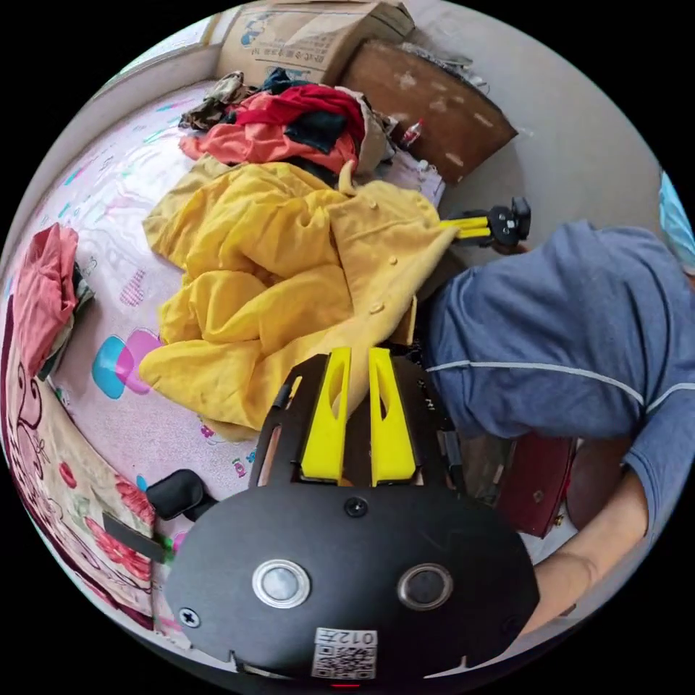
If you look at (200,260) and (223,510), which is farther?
(200,260)

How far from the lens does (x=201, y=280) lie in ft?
0.851

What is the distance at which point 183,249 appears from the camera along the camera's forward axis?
31.3 centimetres

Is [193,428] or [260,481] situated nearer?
[260,481]

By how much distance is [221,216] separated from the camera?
260 mm

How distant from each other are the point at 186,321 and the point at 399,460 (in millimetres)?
362

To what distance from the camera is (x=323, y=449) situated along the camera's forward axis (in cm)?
6.8

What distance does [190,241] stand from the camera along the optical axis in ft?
1.026

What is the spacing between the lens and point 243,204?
25.5cm

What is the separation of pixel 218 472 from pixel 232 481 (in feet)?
0.106

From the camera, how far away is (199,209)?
1.018ft

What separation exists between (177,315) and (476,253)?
2.400 metres

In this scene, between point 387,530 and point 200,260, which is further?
point 200,260

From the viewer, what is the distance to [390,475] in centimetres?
6.1

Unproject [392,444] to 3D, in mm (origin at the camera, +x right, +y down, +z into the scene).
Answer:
(15, 34, 71)

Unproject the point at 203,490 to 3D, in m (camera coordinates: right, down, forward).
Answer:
(-0.290, 0.270, 0.277)

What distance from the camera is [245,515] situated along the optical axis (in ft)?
0.136

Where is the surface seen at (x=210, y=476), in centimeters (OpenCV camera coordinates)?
(-27.9, 24.6, 29.9)

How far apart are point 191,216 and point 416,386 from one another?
547 millimetres

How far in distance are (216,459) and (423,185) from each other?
49.69 inches

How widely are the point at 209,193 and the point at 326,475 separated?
1.864 feet
